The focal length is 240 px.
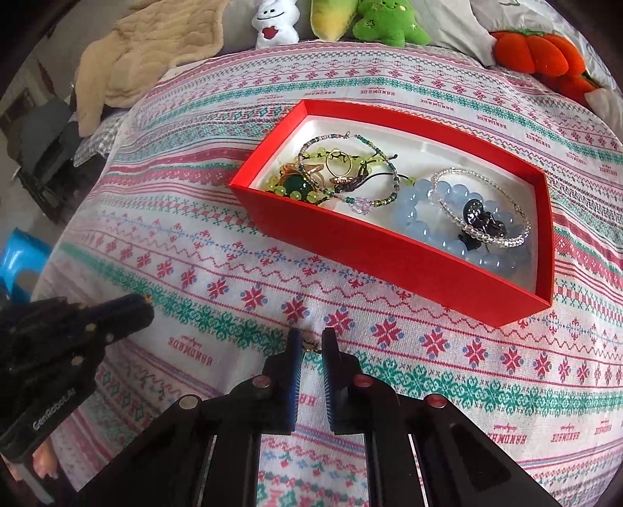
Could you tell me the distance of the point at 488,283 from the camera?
0.276ft

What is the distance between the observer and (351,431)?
0.065 metres

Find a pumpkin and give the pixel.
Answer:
(537,51)

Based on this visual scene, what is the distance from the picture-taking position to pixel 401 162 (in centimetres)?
13.1

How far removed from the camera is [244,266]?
6.44 inches

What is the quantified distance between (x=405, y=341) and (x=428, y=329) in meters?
0.016

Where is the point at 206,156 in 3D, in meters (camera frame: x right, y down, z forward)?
(-0.111, -0.122, 0.212)

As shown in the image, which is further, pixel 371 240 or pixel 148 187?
pixel 148 187

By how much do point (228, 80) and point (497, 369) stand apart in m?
0.497

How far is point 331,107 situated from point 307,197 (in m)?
0.085

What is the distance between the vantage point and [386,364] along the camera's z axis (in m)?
0.121

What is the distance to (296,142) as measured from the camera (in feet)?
0.481

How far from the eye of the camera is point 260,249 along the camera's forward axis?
170mm

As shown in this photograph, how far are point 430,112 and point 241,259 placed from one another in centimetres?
24.9

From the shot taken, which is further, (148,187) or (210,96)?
(210,96)

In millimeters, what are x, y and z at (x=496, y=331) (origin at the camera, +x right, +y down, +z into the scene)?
(115, 36, 114)

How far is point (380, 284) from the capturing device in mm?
142

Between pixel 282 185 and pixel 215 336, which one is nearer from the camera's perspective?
pixel 282 185
